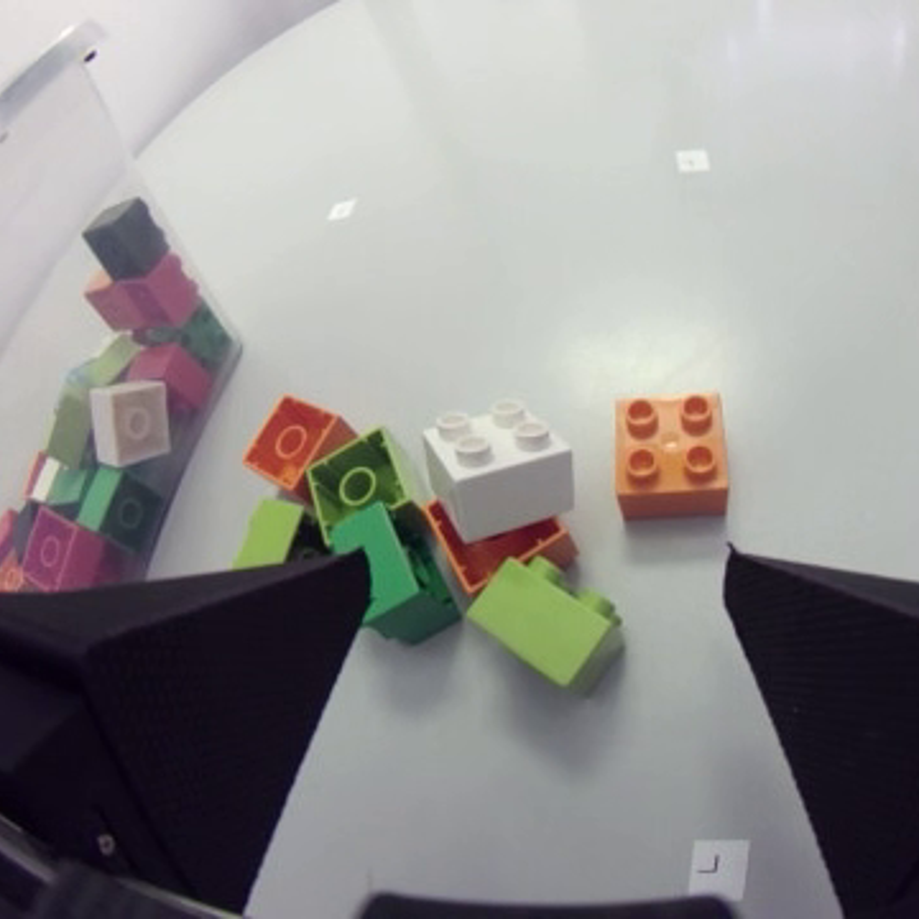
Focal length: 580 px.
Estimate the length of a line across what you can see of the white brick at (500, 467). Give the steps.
Real size ~ 3.3 cm
Endpoints: (485, 413), (518, 526)
Size in the image = sqrt((518 - 485)**2 + (526 - 413)**2) = 118 px
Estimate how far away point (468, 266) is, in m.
0.250
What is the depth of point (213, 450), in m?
0.232
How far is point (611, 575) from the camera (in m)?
0.165
